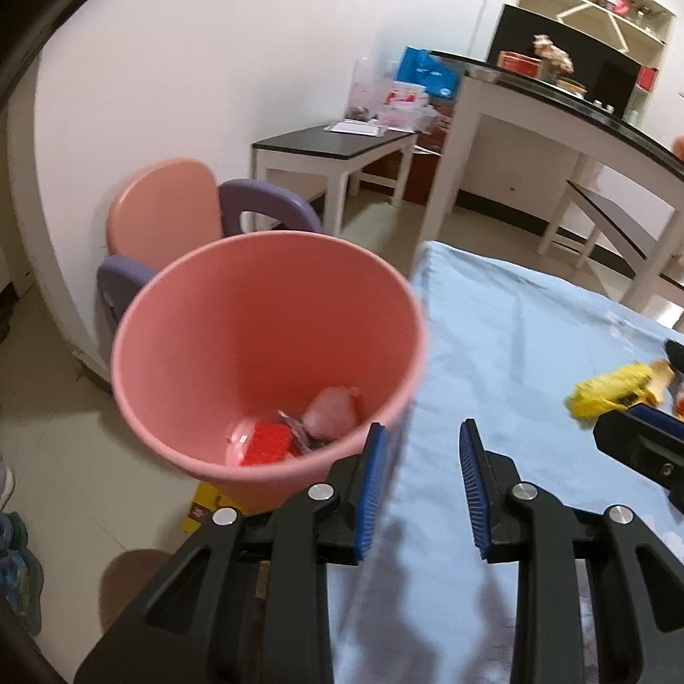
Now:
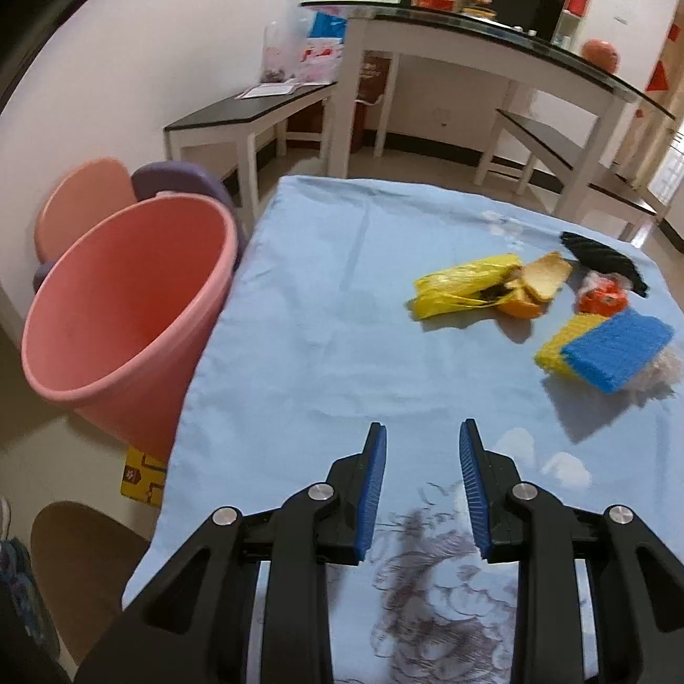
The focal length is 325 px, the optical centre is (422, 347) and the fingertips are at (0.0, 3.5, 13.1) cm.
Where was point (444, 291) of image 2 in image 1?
[601, 396]
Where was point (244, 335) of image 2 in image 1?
[446, 424]
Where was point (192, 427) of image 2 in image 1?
[404, 522]
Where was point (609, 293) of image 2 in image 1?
out of view
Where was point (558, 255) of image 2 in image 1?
[665, 362]
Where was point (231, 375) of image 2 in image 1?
[438, 466]
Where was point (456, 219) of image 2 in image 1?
[587, 318]
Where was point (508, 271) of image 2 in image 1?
[642, 380]
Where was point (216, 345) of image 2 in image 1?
[420, 433]
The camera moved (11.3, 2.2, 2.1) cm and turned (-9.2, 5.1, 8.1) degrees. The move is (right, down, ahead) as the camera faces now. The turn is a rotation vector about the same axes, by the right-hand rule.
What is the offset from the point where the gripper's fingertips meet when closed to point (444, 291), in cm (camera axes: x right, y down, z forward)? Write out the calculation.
Match in image 1: (601, 396)
Lens distortion: too large to triangulate
Depth ≈ 23.2 cm
Right of the camera = (x - centre x) × depth / focal length = (444 - 422) × 23.2 / 325 = 1.6 cm
Down from the camera = (y - centre y) × depth / focal length = (291 - 347) × 23.2 / 325 = -4.0 cm
Offset = (right, down, depth) - fingertips = (1.6, -4.0, 23.2) - (0.0, 3.5, 13.1) = (1.6, -7.5, 10.1) cm
Would the fingertips close on that exact spot? no
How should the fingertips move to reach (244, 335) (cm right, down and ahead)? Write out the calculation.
Match in image 1: (446, 424)
Lens distortion: too large to triangulate
Depth ≈ 18.5 cm
Right of the camera ≈ -11.3 cm
Down from the camera ≈ -0.8 cm
Offset = (right, down, depth) - fingertips = (-11.3, -0.8, 18.5) - (0.0, 3.5, 13.1) = (-11.3, -4.3, 5.4) cm
Would the fingertips close on that exact spot? no
